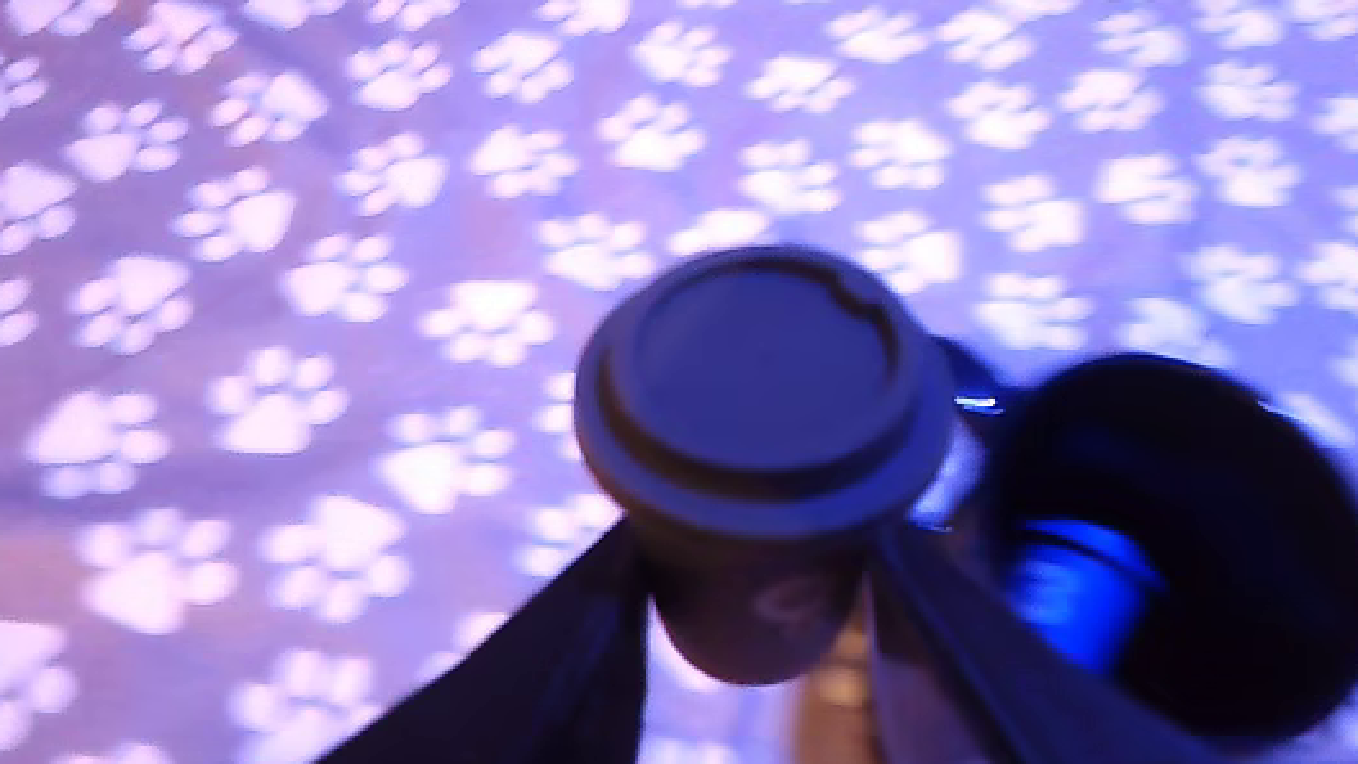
<question>Sliding the coffee capsule located at <1078, 598> straight sideways in the image until it meets the coffee cup, which direction would it travel: right or left?
Options: right | left</question>
<answer>left</answer>
<question>Would it be wrong to deny that the coffee capsule located at <1078, 598> is to the left of the coffee cup, from the camera's perspective?
Options: yes | no</question>
<answer>no</answer>
<question>Would a student be correct in claiming the camera is closer to the coffee capsule located at <1078, 598> than to the coffee cup?
Options: no | yes</question>
<answer>no</answer>
<question>Trimming the picture strip by strip from its top, does the coffee cup survive longer than the coffee capsule located at <1078, 598>?
Options: no | yes</question>
<answer>no</answer>
